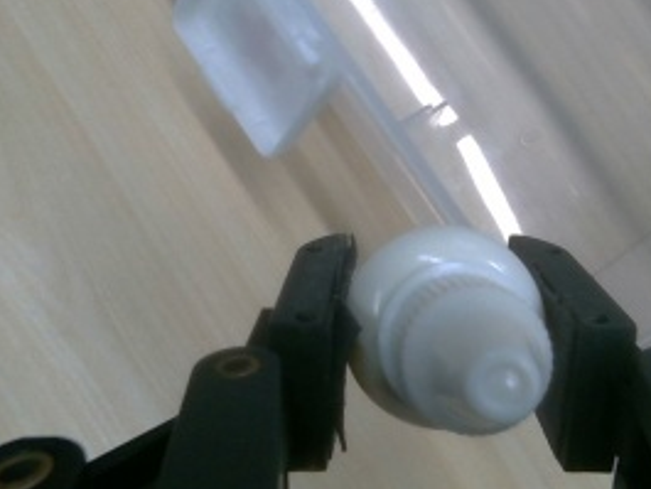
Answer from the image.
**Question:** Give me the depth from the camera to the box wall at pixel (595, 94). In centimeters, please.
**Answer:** 24.9 centimeters

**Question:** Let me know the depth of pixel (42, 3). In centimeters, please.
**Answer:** 26.6 centimeters

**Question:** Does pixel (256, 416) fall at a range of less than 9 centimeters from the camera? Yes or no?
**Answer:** yes

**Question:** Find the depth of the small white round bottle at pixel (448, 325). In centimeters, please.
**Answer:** 6.9 centimeters

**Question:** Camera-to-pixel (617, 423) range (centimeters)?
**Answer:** 7.1 centimeters

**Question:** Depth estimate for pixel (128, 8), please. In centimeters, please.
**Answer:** 26.4 centimeters

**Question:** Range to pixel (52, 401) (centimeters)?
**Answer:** 25.6 centimeters

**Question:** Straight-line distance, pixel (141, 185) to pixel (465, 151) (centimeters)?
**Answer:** 15.4 centimeters

